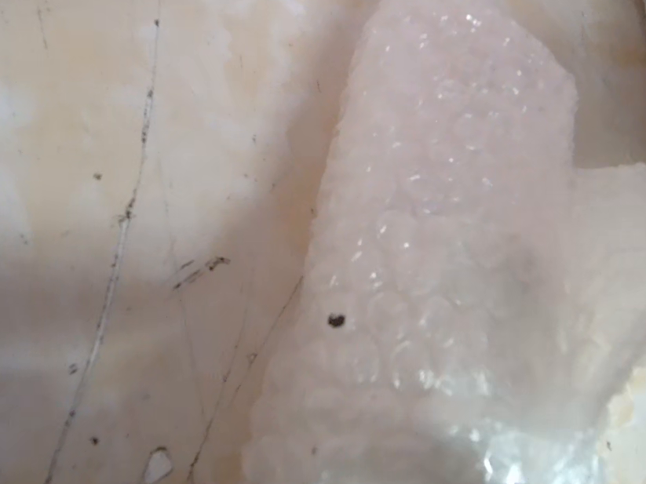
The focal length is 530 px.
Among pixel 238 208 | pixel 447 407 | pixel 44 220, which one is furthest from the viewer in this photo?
pixel 238 208

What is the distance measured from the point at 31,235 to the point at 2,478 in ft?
0.16

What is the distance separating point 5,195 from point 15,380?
1.51 inches

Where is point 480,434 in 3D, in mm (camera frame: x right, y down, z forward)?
(31, 35, 103)

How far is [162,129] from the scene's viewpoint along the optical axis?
14.3cm

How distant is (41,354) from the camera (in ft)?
0.40

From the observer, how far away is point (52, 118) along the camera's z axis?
0.13 m

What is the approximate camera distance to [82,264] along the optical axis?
0.419ft

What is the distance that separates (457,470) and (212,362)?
6.7 centimetres

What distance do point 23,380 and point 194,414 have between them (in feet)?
0.12

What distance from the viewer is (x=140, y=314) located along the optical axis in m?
0.13

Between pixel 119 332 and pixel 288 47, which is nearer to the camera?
pixel 119 332

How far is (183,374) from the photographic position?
0.13 meters

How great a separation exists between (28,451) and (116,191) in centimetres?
5.7

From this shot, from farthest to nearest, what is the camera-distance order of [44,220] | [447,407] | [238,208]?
1. [238,208]
2. [44,220]
3. [447,407]

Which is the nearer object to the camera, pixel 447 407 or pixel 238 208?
pixel 447 407

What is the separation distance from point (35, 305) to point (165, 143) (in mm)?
48

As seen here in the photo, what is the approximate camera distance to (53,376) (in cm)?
12.1

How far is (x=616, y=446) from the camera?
20.6cm

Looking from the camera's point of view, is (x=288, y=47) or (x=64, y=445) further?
(x=288, y=47)

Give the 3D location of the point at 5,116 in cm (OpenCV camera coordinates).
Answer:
(-7.3, -2.8, 12.6)

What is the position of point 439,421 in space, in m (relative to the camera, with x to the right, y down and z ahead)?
(0.023, 0.032, 0.102)

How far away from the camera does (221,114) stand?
0.15 m
